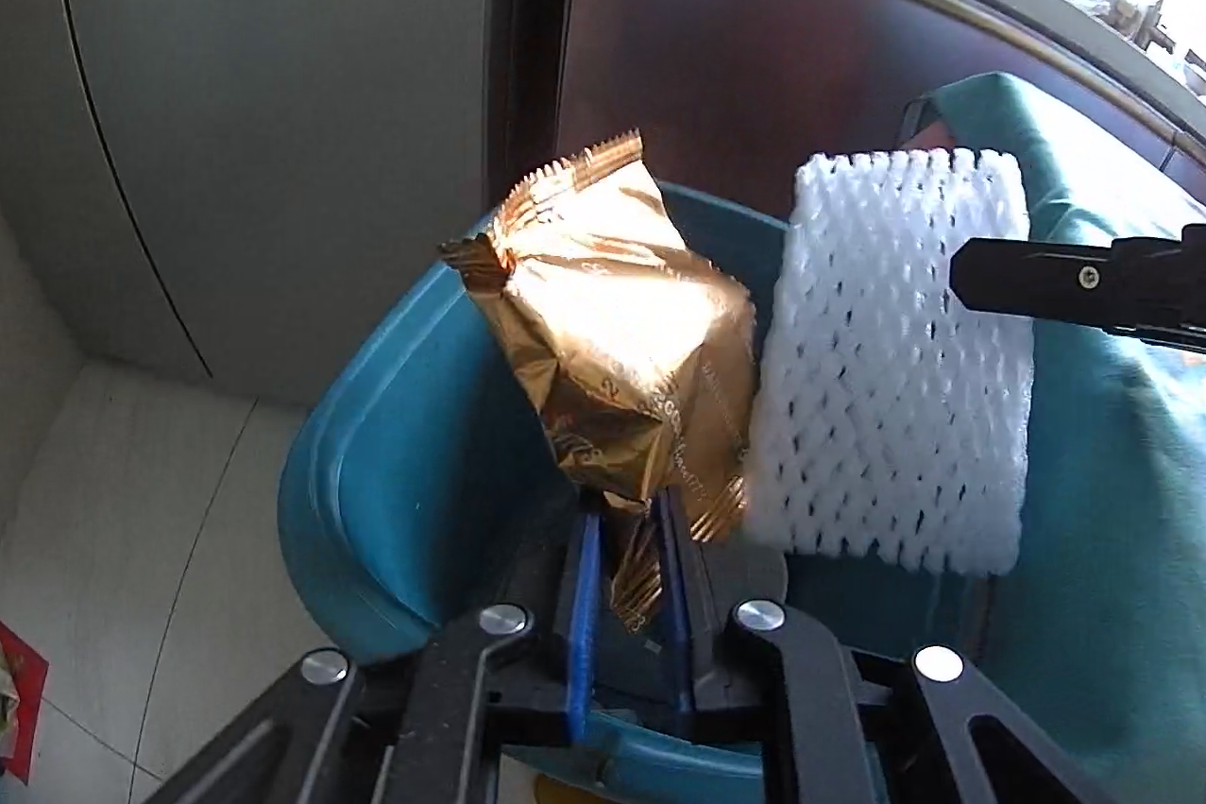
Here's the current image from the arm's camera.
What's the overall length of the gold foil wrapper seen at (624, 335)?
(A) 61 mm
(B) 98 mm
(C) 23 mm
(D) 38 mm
B
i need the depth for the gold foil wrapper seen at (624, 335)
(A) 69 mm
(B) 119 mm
B
